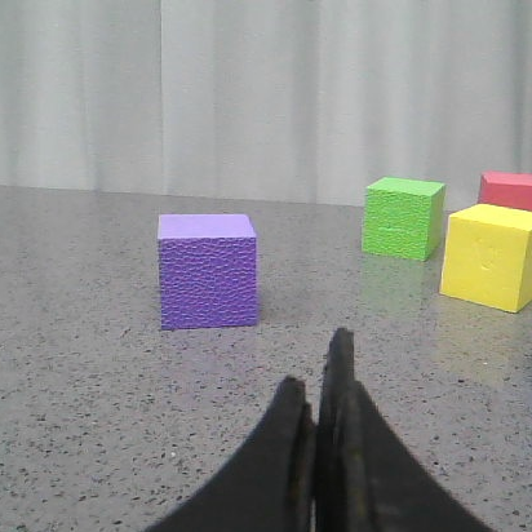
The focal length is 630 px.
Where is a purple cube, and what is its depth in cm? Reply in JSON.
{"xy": [207, 251], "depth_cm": 38.9}
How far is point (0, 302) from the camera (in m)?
0.430
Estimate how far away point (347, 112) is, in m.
0.730
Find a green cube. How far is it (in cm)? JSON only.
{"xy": [402, 212], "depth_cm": 55.6}
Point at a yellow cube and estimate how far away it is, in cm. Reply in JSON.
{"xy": [497, 245], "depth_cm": 44.9}
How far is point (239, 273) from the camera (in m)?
0.399
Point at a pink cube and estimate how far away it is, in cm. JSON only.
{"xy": [528, 193], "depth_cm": 60.6}
